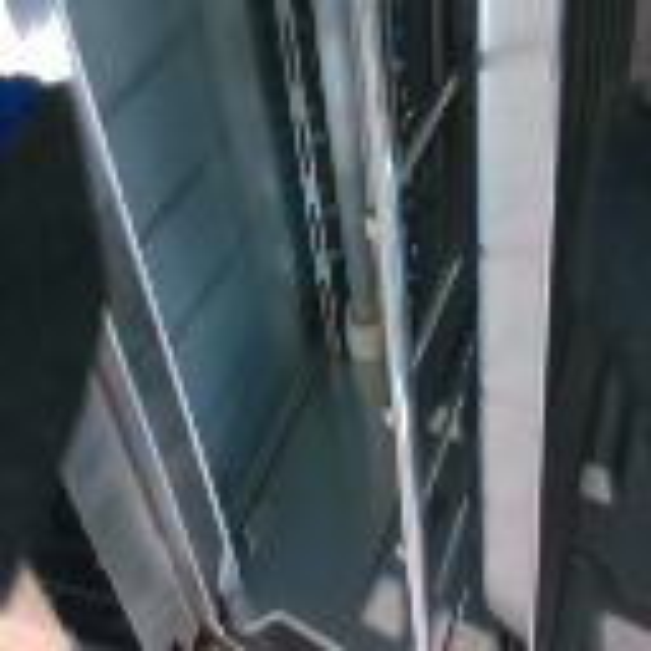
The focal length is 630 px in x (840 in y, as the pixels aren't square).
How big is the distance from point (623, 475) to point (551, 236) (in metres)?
0.129

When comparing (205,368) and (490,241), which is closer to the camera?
(490,241)

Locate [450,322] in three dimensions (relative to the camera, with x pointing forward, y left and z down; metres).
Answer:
(0.243, -0.048, 0.000)

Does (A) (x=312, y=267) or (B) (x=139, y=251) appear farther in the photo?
(A) (x=312, y=267)

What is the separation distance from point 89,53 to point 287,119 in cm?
8.1

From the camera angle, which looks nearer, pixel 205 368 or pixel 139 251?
pixel 139 251

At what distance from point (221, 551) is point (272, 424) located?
0.046 m

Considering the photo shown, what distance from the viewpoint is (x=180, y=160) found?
0.161 m

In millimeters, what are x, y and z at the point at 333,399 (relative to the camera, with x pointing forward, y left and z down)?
(233, -2, 21)

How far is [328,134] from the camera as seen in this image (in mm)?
212

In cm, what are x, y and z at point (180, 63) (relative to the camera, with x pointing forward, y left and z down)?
(15.7, 3.6, -4.8)

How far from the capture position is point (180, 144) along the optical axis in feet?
0.527

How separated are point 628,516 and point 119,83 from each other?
0.552 feet

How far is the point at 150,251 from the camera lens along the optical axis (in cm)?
15.5

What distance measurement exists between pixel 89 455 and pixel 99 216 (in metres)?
0.047

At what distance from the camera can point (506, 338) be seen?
0.107 meters

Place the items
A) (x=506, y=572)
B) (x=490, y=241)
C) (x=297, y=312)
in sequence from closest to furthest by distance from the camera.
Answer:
(x=490, y=241) < (x=506, y=572) < (x=297, y=312)

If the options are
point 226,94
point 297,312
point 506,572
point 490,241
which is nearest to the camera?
point 490,241

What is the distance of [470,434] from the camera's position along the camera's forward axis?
0.214 m

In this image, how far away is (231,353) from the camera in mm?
193

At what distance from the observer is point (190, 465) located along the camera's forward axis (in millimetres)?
168

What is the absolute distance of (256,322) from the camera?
8.06 inches
